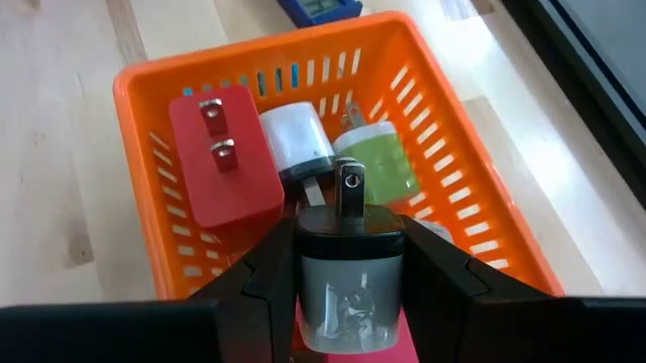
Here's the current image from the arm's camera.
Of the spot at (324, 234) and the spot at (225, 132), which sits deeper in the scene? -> spot at (225, 132)
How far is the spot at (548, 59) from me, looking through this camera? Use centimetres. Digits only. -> 21.0
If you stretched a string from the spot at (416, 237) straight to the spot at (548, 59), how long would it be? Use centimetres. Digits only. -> 19.6
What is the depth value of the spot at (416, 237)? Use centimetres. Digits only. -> 8.7
